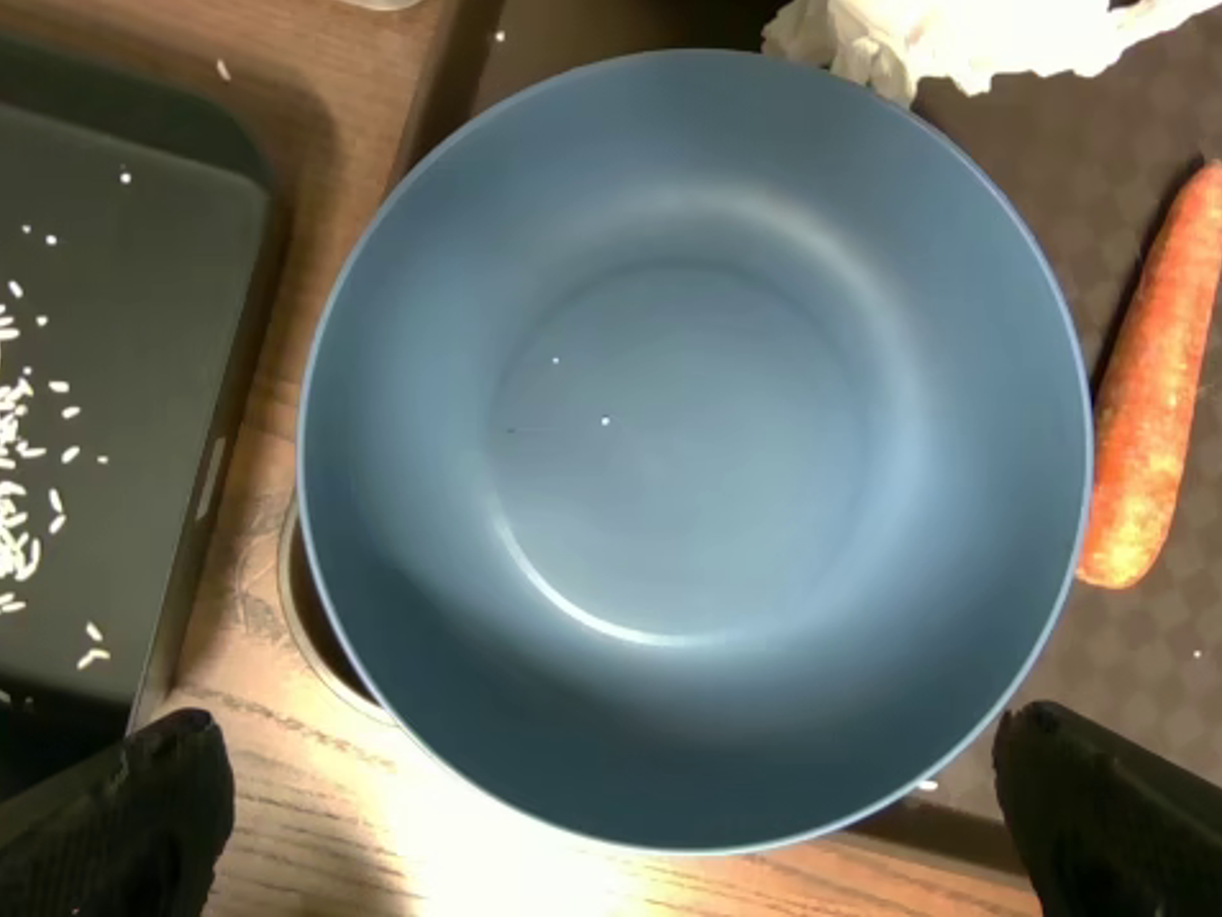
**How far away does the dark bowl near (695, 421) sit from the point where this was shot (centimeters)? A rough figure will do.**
I'd estimate 25 centimeters.

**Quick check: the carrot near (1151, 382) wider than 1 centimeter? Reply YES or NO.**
YES

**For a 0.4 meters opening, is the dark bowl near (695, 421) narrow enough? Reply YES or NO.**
YES

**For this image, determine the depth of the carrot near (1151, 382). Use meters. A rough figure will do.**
Somewhere near 0.24 meters.

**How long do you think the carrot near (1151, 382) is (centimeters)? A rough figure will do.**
Around 13 centimeters long.

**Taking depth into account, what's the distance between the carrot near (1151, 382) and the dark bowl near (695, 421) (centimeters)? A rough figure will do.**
Estimated: 14 centimeters.

